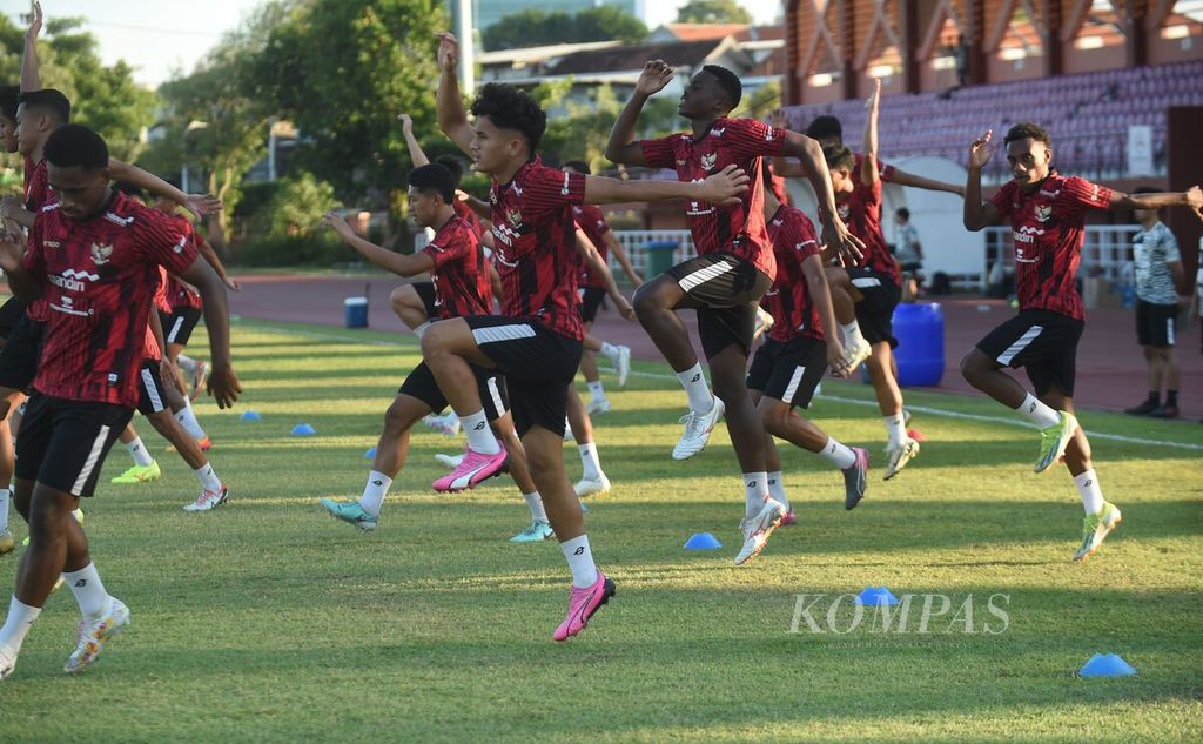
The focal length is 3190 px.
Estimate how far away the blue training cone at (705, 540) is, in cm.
1742.2
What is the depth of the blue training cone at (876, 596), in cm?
1457.0
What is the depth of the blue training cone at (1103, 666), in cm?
1211.7
